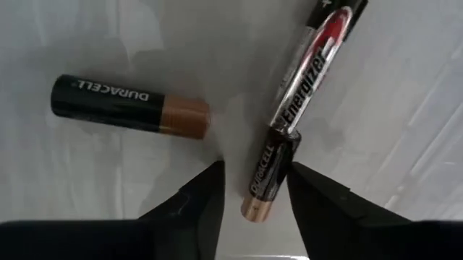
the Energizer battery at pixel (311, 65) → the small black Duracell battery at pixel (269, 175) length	46 millimetres
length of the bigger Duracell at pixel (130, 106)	50 millimetres
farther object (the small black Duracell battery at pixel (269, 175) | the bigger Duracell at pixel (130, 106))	The small black Duracell battery
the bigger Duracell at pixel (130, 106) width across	13 millimetres
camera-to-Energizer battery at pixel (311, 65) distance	81 millimetres
